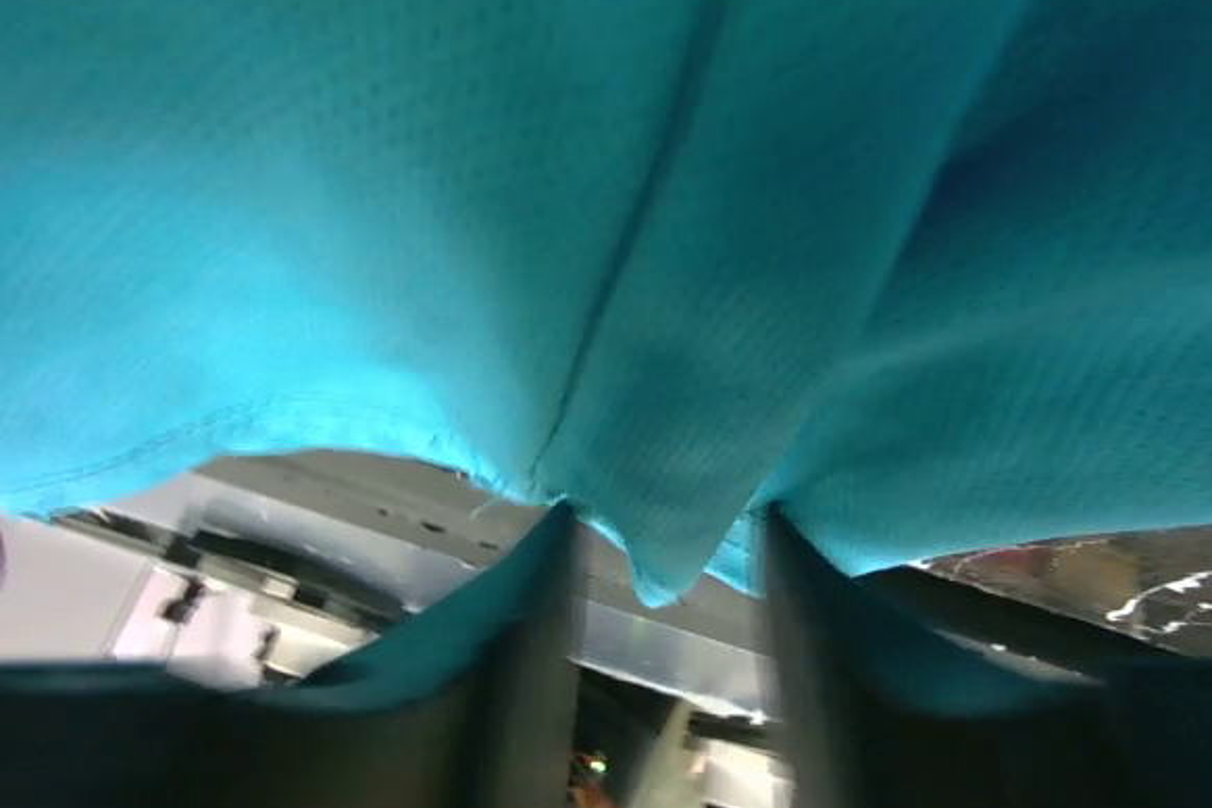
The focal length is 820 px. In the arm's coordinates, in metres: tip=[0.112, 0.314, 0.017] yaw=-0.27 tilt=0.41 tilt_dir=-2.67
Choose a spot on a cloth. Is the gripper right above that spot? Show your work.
Cloth: pixel (904, 223)
Going straight down, the gripper lands at: (665, 521)
Error right in the image ≈ 0.021 m
Error up in the image ≈ 0.094 m
Image right, in the arm's axes = (cos(yaw), sin(yaw)) = (cos(-0.27), sin(-0.27)) = (0.964, -0.267)
Image up, in the arm's axes = (-sin(yaw), cos(yaw)) = (0.267, 0.964)
Move = error right × image right + error up × image up = 0.021 × (0.964, -0.267) + 0.094 × (0.267, 0.964) = (0.045, 0.085) m
Target = tip + move = (0.112, 0.314) + (0.045, 0.085) = (0.157, 0.399) m
Length of the move = √(0.045² + 0.085²) = 0.096 m
Lined up (within 0.02 m)? 0.096 ≥ 0.02, so no
